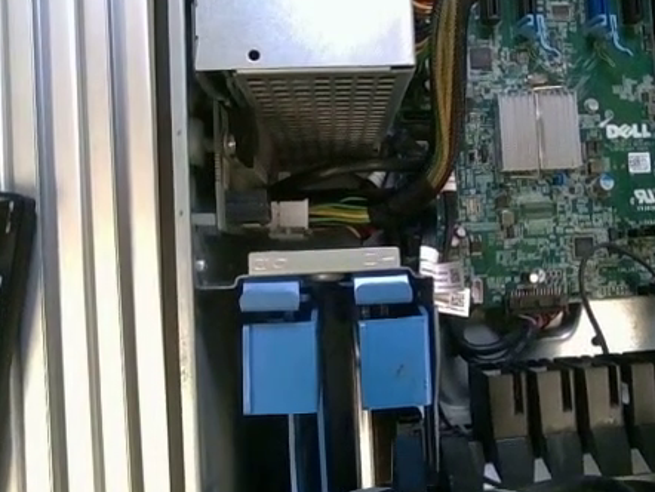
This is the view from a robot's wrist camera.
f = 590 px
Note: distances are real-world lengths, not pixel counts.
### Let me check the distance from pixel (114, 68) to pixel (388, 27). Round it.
0.22 m

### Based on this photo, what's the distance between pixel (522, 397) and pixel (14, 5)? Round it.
0.33 m

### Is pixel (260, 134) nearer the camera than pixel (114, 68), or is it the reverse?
Pixel (260, 134)

